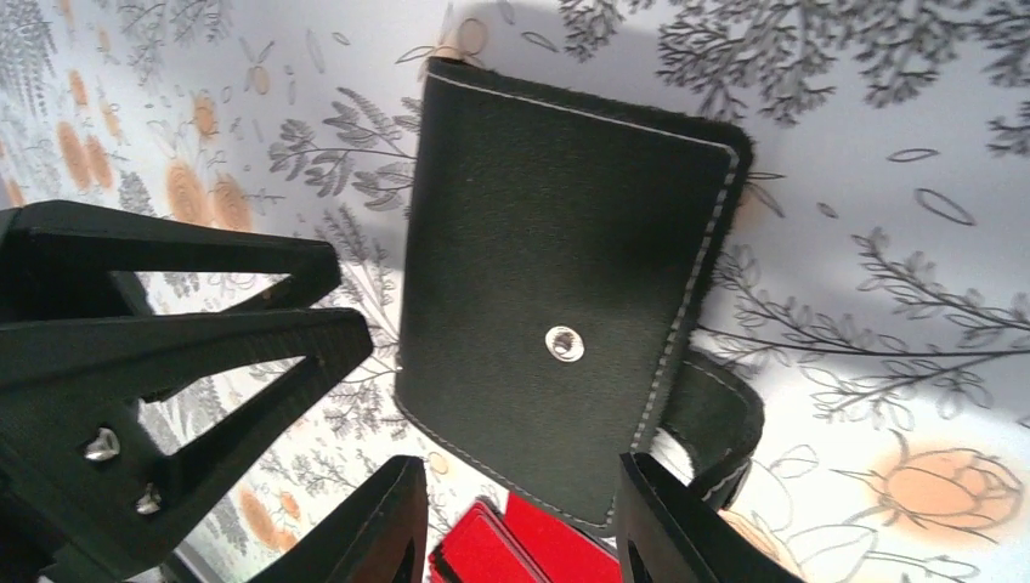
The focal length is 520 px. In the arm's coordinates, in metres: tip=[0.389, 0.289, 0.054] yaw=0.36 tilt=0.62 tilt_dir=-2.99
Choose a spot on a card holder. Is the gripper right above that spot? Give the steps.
Card holder: pixel (577, 193)
Going straight down, the gripper lands at: (606, 410)
Gap right in the picture ≈ -0.006 m
Gap up in the picture ≈ 0.048 m
Picture right, in the arm's axes = (cos(yaw), sin(yaw)) = (cos(0.36), sin(0.36)) = (0.936, 0.352)
Picture up, in the arm's axes = (-sin(yaw), cos(yaw)) = (-0.352, 0.936)
Move = gap right × picture right + gap up × picture up = -0.006 × (0.936, 0.352) + 0.048 × (-0.352, 0.936) = (-0.023, 0.043) m
Goal = tip + move = (0.389, 0.289) + (-0.023, 0.043) = (0.366, 0.332) m
Distance to move = √((-0.023)² + 0.043²) = 0.049 m
Lined up (within 0.02 m)? 0.049 ≥ 0.02, so no
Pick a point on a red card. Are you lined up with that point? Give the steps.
Red card: pixel (570, 558)
Going straight down, the gripper lands at: (606, 410)
Gap right in the picture ≈ -0.017 m
Gap up in the picture ≈ -0.065 m
Picture right, in the arm's axes = (cos(yaw), sin(yaw)) = (cos(0.36), sin(0.36)) = (0.936, 0.352)
Picture up, in the arm's axes = (-sin(yaw), cos(yaw)) = (-0.352, 0.936)
Move = gap right × picture right + gap up × picture up = -0.017 × (0.936, 0.352) + (-0.065) × (-0.352, 0.936) = (0.007, -0.067) m
Goal = tip + move = (0.389, 0.289) + (0.007, -0.067) = (0.396, 0.222) m
Distance to move = √(0.007² + (-0.067)²) = 0.067 m
Lined up (within 0.02 m)? 0.067 ≥ 0.02, so no
